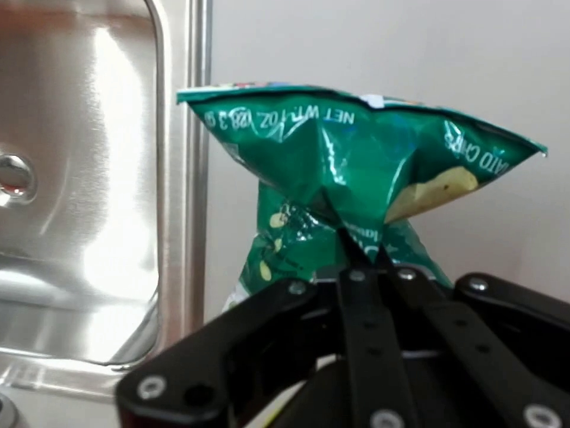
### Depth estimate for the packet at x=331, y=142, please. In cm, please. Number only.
13.9

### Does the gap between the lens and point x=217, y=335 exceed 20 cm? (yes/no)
No.

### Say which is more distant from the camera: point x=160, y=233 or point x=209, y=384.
point x=160, y=233

